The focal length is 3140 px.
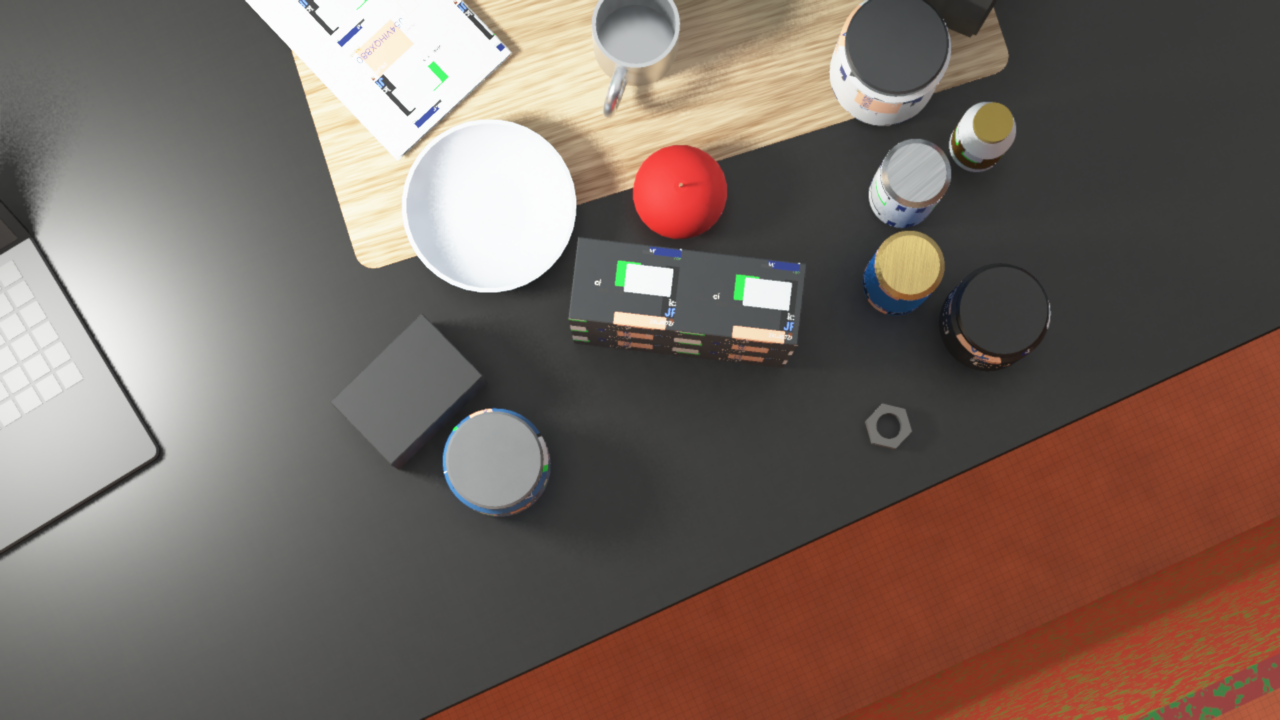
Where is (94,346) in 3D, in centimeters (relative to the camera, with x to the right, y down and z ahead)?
(-43.3, -1.1, 249.1)

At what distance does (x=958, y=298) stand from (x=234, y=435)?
1.920 feet

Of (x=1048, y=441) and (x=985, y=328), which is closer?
(x=985, y=328)

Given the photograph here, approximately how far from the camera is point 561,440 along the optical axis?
98.34 inches

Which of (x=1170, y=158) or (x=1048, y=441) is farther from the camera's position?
(x=1048, y=441)

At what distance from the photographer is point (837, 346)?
250.4cm

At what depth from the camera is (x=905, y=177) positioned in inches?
93.69

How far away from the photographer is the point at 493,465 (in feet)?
7.860

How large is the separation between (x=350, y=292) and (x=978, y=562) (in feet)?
3.497

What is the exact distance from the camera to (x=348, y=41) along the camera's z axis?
2.508 meters

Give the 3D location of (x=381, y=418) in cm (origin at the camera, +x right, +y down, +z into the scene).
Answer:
(-19.9, 4.5, 241.5)

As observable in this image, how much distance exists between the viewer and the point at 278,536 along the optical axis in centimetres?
249.1

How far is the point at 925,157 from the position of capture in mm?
2381

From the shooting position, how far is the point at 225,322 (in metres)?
2.504

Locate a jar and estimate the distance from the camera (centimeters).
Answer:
(889,60), 237.7 centimeters

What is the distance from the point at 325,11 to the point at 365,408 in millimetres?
333

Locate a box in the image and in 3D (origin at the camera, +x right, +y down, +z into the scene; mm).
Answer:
(409,392), at (-178, 25, 2417)

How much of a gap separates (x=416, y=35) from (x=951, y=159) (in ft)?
1.444
